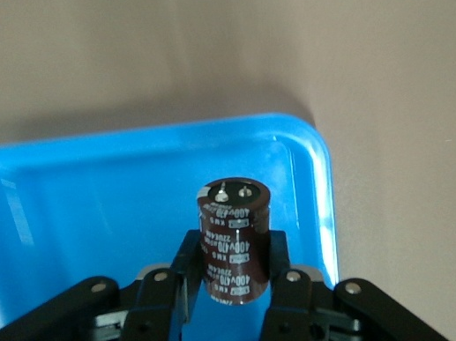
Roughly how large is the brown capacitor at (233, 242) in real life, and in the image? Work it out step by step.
Real span ≈ 5.0 cm
Edge pixels: (233, 178), (233, 304)
Span in the image = 304 - 178 = 126 px
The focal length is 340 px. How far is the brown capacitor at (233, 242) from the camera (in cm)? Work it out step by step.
Distance from the camera = focal length * real span / span in the image = 340 * 5.0 / 126 = 13.5 cm
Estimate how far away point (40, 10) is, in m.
0.23
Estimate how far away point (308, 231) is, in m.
0.25
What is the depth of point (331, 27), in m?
0.23
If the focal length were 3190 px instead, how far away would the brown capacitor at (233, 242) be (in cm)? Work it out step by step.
Distance from the camera = focal length * real span / span in the image = 3190 * 5.0 / 126 = 126.6 cm
